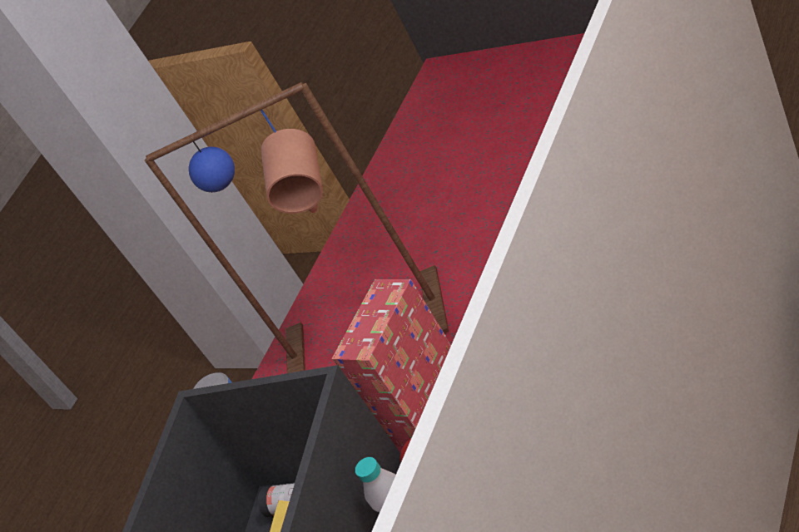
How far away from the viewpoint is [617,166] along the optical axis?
5.277ft

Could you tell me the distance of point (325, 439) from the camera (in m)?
1.51

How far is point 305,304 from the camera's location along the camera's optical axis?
2083 mm

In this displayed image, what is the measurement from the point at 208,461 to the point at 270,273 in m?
1.45

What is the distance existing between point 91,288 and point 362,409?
2410mm

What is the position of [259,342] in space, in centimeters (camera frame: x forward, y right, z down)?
(307.6, -36.2, 19.6)

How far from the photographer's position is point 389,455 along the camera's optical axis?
166.1cm

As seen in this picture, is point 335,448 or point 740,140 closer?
point 335,448

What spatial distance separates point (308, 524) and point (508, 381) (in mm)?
318

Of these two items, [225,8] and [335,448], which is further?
[225,8]

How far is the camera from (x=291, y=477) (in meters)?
1.77

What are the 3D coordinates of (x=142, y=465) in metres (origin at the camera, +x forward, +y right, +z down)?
(3.083, -0.664, 0.517)

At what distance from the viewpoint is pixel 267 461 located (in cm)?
175.0

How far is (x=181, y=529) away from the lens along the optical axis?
1.62m

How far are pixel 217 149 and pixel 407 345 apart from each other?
1.297 feet

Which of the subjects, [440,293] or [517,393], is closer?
[517,393]

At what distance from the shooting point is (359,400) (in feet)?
5.30
